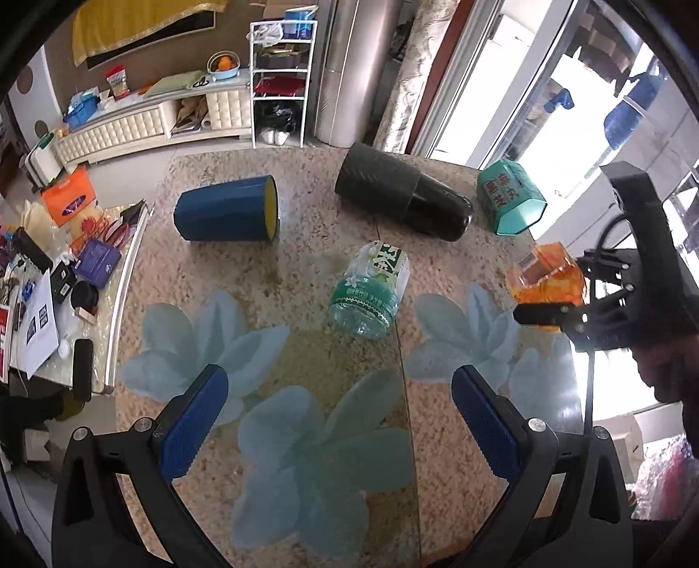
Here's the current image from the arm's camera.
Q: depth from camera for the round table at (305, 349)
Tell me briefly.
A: 10.4 inches.
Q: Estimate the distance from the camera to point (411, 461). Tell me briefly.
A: 9.0 inches.
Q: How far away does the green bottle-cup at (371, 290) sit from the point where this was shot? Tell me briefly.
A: About 9.1 inches from the camera.
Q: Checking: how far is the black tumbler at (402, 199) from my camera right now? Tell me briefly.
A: 11.9 inches.
